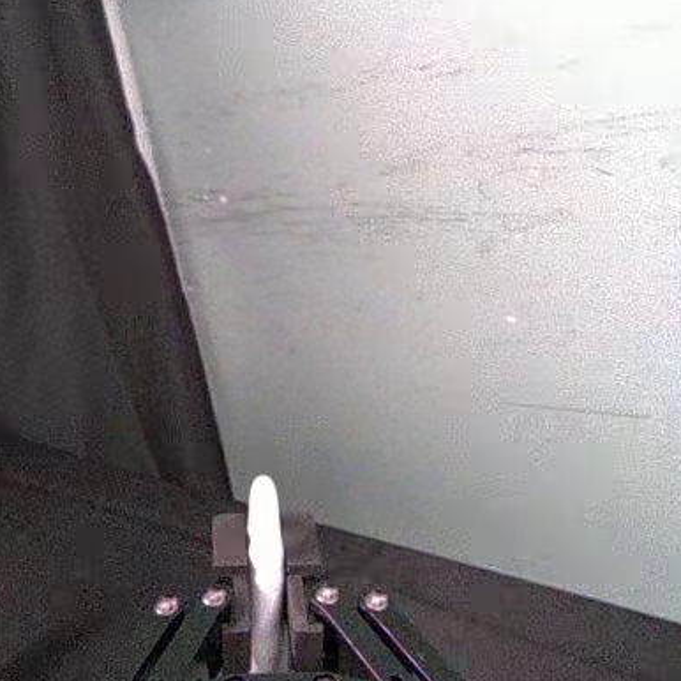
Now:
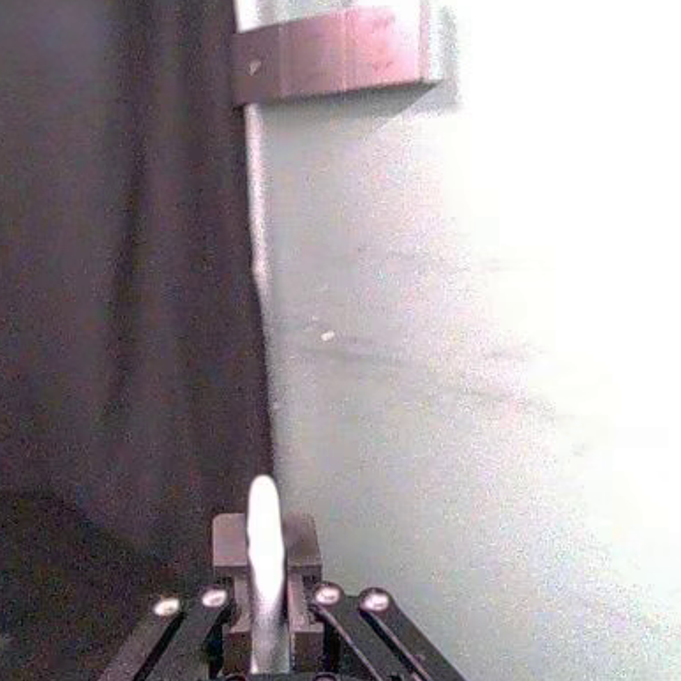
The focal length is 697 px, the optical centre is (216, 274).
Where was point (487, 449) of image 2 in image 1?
[400, 272]
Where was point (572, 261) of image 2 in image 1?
[446, 47]
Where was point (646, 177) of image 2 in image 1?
out of view
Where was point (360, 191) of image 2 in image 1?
[226, 31]
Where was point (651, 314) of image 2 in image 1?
[532, 82]
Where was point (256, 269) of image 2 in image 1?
[139, 148]
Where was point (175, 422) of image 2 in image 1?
[87, 323]
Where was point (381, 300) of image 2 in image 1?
[269, 145]
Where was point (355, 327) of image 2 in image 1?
[248, 183]
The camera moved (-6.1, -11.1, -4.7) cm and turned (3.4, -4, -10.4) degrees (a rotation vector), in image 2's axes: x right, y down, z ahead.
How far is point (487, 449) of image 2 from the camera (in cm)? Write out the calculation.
Same point in image 1: (400, 272)
Lens distortion: small
Corrected for the turn = (400, 272) rotated by (-3.4, 4, 10.4) degrees = (447, 352)
Disparity in y = 352 - 449 = -97 px
Pixels from centre = 352 - 274 = 78 px
Depth = (focal length × move down - pixels from centre × move ahead) / disparity = (697 × (-11.1) - 78 × (-4.7)) / (-97) = (-7736.7 - (-366.6)) / (-97) = -7370.1 / (-97) = 76.0 cm
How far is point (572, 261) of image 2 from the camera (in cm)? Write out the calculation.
Same point in image 1: (446, 47)
Lens distortion: small
Corrected for the turn = (446, 47) rotated by (-3.4, 4, 10.4) degrees = (531, 136)
Disparity in y = 136 - 261 = -125 px
Pixels from centre = 136 - 274 = -138 px
Depth = (focal length × move down - pixels from centre × move ahead) / disparity = (697 × (-11.1) - (-138) × (-4.7)) / (-125) = (-7736.7 - 648.6) / (-125) = -8385.3 / (-125) = 67.1 cm
